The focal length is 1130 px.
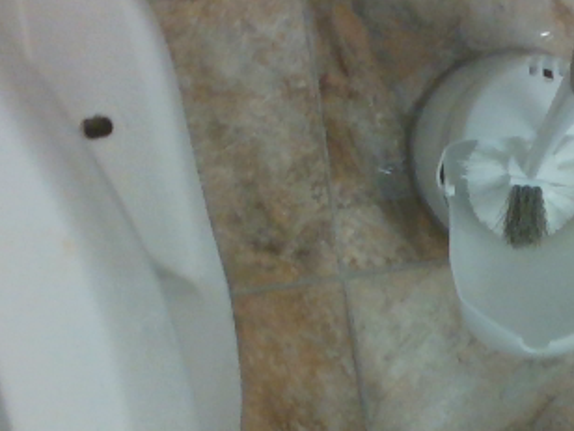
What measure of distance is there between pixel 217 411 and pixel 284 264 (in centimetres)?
10.3

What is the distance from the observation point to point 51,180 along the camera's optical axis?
1.278 ft

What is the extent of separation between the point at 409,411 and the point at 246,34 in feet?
0.871

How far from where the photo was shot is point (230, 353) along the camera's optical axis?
28.57 inches

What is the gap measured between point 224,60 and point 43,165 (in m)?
0.365

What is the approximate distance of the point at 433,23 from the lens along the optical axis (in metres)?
0.727

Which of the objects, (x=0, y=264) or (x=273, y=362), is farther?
(x=273, y=362)

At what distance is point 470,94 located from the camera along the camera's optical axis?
58.6 centimetres

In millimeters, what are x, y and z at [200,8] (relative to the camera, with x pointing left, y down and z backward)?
(55, -134, -746)

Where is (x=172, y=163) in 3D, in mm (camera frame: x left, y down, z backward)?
(72, -33, -726)

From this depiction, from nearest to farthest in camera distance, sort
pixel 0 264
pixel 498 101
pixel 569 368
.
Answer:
pixel 0 264, pixel 498 101, pixel 569 368

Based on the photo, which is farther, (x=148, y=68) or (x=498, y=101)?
(x=148, y=68)

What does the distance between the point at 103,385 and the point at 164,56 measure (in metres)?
0.399

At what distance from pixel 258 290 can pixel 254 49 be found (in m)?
0.156

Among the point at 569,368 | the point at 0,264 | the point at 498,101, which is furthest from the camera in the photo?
the point at 569,368

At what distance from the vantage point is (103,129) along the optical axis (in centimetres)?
73.3

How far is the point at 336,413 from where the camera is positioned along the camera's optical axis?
728 mm

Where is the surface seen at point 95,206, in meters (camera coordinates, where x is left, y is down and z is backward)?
(0.066, -0.003, -0.403)

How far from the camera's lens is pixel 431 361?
28.41 inches

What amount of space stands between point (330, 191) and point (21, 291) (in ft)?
1.214

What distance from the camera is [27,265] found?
1.258 ft

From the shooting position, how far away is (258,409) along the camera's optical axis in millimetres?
735

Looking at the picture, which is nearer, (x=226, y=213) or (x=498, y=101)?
(x=498, y=101)
